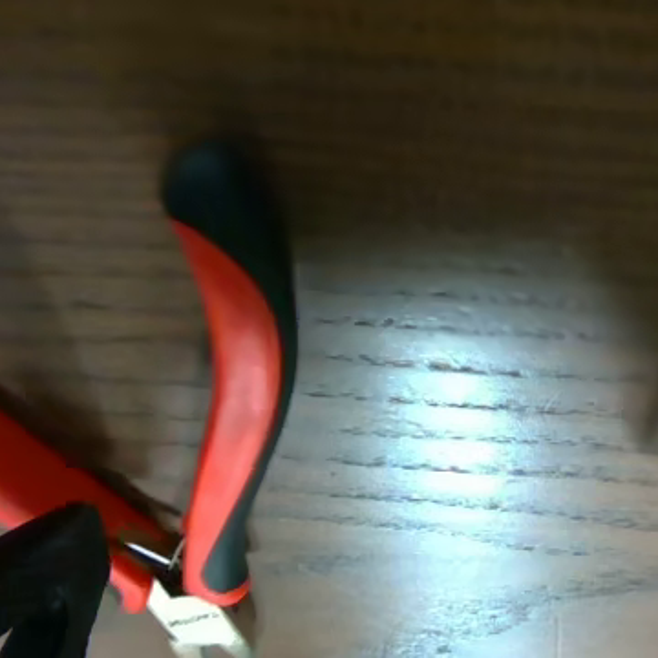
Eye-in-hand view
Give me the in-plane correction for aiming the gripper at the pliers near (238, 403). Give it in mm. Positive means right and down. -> (-22, -24)
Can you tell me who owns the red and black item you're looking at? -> I can't tell who owns it from this photo.
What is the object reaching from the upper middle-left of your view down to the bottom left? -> A hand tool, likely pliers
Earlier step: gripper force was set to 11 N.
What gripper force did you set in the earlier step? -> I set the gripper force to 11 N.
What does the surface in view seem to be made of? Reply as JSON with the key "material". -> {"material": "wood"}
